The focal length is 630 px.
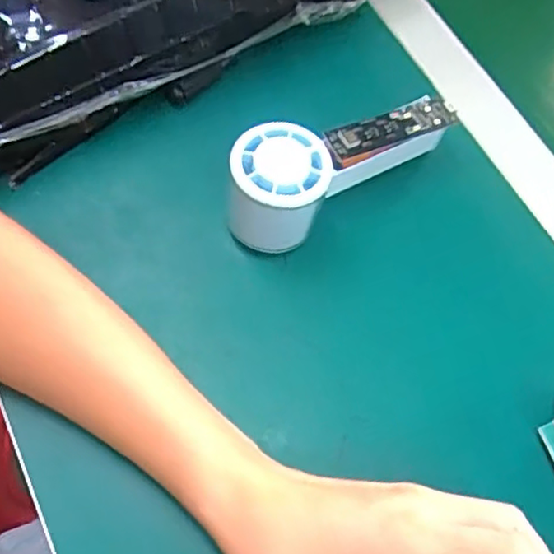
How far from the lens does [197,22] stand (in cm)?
41.5

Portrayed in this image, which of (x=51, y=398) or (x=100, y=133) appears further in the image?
(x=100, y=133)

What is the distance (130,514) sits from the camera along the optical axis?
33.3 cm

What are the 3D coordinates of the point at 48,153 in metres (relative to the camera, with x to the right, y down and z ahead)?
(-0.149, -0.080, 0.414)

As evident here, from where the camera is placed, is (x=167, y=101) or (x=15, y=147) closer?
(x=15, y=147)

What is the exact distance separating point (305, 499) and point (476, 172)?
9.79 inches

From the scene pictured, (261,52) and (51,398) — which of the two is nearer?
(51,398)

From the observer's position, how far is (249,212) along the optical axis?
40.4cm

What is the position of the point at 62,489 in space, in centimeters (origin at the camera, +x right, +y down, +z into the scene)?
(-11.7, 11.5, 33.8)

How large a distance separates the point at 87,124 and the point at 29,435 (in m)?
0.20

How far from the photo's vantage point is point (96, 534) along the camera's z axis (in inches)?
13.15

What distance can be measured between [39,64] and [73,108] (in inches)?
1.47

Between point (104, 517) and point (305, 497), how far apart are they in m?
0.12

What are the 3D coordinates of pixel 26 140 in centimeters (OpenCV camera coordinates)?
(-15.8, -8.6, 40.0)

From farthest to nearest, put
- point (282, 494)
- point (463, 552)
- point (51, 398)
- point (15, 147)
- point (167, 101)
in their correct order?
point (167, 101)
point (15, 147)
point (51, 398)
point (282, 494)
point (463, 552)

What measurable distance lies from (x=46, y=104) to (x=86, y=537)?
0.833 ft

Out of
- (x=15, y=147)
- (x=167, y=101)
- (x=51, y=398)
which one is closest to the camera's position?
(x=51, y=398)

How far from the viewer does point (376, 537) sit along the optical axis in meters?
0.26

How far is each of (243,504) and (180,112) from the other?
278mm

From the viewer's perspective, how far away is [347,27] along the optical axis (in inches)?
19.22

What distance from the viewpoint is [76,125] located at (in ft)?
1.35

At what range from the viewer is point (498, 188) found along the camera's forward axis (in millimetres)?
423

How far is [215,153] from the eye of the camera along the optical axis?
0.43 meters
